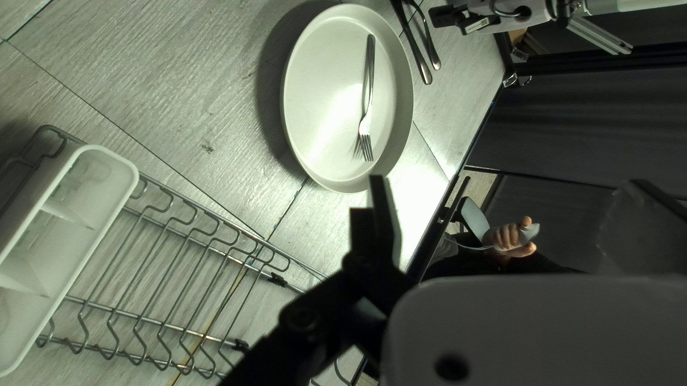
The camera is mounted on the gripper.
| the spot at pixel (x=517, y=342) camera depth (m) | 0.07 |
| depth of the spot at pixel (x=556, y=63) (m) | 0.81 |
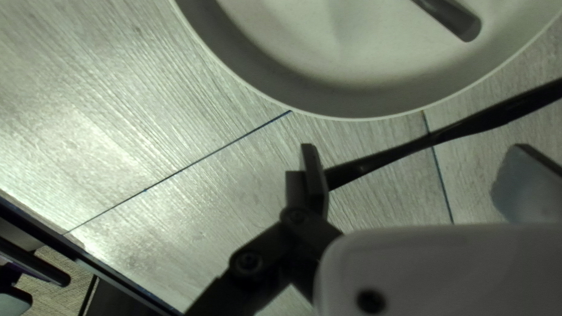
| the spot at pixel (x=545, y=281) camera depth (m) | 0.07 |
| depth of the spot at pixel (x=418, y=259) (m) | 0.07 |
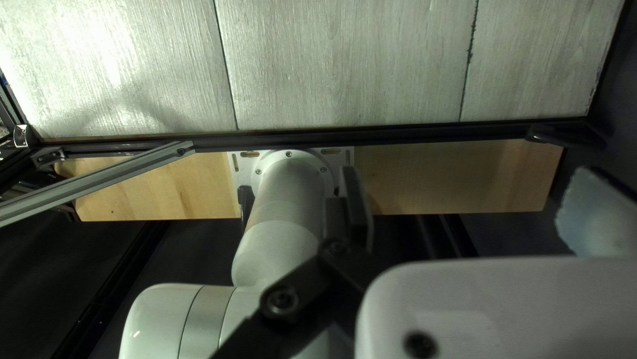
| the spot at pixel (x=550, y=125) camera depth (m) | 0.46 |
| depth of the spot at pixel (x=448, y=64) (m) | 0.44 |
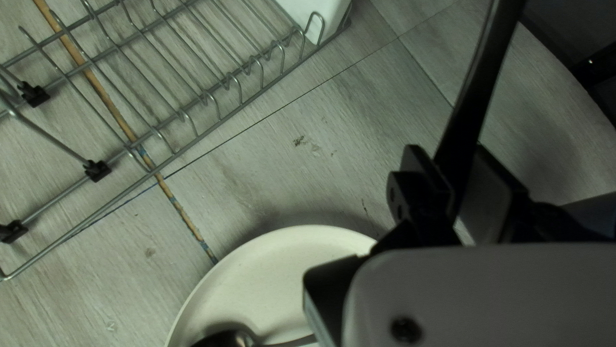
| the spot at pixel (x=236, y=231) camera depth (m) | 0.32 |
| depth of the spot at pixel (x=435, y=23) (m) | 0.41 |
